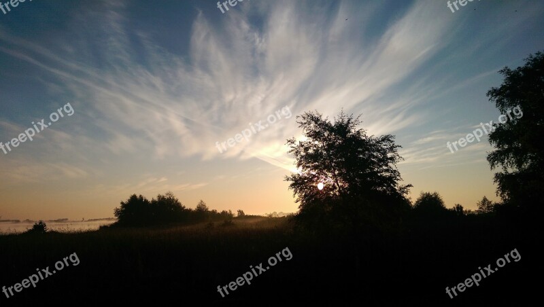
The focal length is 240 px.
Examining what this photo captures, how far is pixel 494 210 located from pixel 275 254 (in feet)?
80.8

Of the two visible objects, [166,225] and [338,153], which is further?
[166,225]

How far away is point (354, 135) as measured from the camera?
17.2 metres

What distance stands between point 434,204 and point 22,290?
2390 inches

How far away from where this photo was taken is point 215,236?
19875 millimetres

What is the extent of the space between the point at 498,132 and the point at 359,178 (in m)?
16.0

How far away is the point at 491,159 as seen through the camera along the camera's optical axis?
22422 mm

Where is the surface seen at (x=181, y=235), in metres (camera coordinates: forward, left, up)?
(20.16, 7.62, -6.93)

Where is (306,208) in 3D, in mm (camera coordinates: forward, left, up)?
(16219, -2337, -3771)

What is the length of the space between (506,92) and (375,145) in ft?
51.4

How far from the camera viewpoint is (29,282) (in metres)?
10.7

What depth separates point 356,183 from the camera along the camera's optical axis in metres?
16.2

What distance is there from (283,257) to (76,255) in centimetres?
1173

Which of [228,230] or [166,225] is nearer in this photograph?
[228,230]

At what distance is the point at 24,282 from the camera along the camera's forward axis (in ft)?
34.6

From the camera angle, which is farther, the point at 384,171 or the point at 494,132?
the point at 494,132

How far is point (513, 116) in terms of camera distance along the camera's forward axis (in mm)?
21078

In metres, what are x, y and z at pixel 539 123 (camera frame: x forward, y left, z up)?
(18.50, -20.77, 2.30)

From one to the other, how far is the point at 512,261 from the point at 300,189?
495 inches

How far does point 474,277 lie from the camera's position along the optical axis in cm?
1133

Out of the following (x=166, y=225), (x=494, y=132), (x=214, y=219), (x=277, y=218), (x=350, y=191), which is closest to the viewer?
(x=350, y=191)

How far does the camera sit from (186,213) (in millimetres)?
64438

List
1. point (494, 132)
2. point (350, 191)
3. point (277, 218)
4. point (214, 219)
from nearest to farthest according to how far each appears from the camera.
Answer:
point (350, 191) < point (494, 132) < point (277, 218) < point (214, 219)
